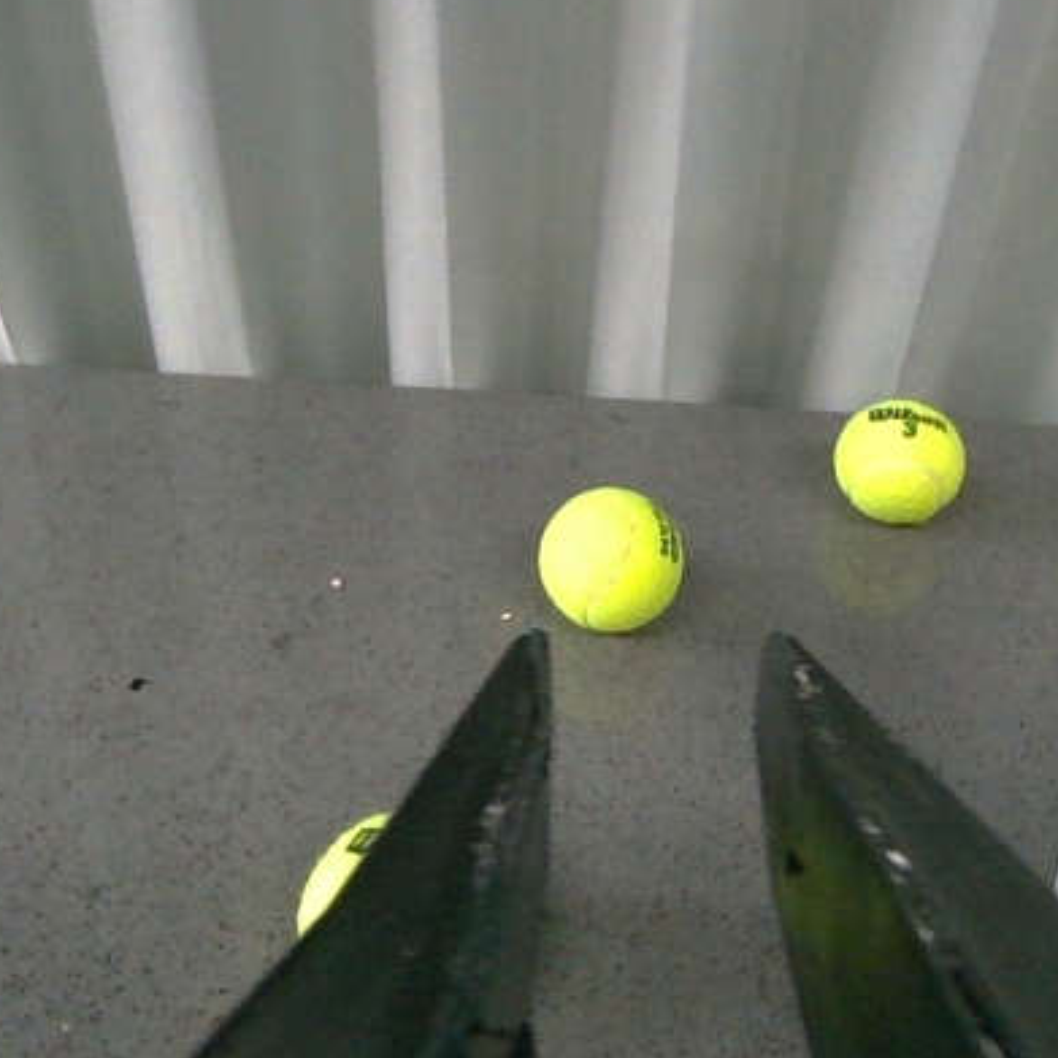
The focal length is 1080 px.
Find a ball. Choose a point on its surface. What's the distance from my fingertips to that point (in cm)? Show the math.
Where the fingertips would meet: at (637, 676), depth ≈ 10.2 cm
Ball: at (612, 561), depth ≈ 47.6 cm
Ahead = object depth - fingertip depth = 47.6 - 10.2 = 37.4 cm
Right of the fingertips ≈ 2.2 cm
Down from the fingertips ≈ 2.8 cm
Distance = √(ahead² + right² + down²) = √(37.4² + 2.2² + 2.8²) = 37.6 cm
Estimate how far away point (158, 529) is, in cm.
56.2
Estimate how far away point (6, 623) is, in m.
0.493
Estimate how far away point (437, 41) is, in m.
0.574
